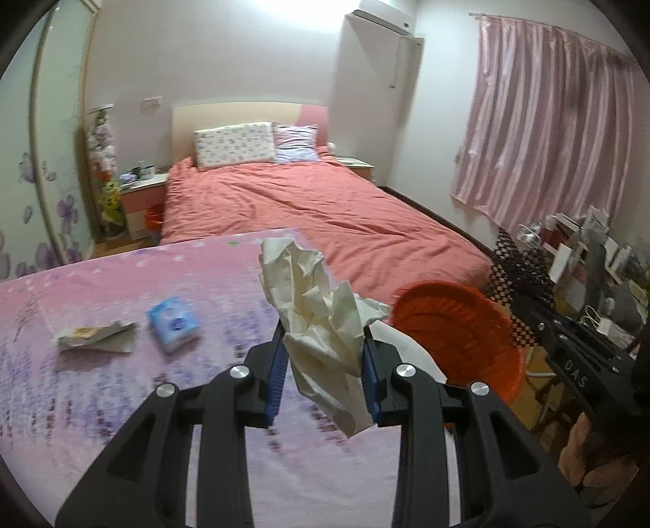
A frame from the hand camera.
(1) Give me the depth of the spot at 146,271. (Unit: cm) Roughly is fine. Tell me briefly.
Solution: About 35 centimeters.
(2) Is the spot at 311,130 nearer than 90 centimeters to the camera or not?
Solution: no
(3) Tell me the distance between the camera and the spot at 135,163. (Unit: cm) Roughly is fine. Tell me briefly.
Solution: The spot at 135,163 sits about 151 centimeters away.
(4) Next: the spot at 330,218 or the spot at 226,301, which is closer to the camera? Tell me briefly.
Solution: The nearer one is the spot at 226,301.
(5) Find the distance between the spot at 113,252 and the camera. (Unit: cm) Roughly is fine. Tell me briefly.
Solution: I'd estimate 146 centimeters.
